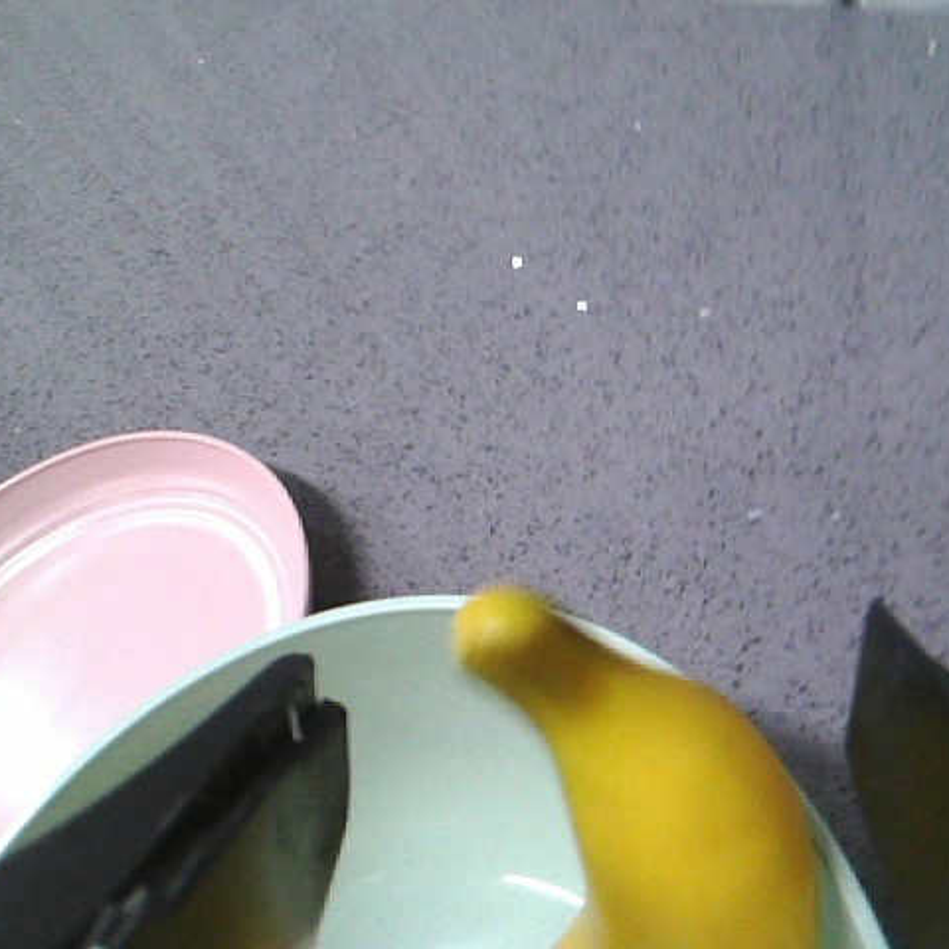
Query: Could you estimate how far the plate located at x=145, y=552 is from the fingertips of the gripper? Answer in a sentence.
Result: The Euclidean distance from the gripper fingertips to the plate located at x=145, y=552 is 311 millimeters.
